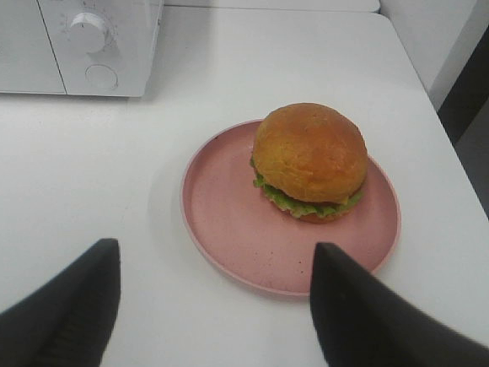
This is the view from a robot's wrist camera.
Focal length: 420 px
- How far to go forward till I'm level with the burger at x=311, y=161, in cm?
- 22.7 centimeters
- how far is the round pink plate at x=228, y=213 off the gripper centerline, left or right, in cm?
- Right 1.4 centimeters
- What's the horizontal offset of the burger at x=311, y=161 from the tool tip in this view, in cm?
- Right 8.2 centimeters
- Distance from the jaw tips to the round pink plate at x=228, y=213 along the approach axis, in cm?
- 25.8 centimeters
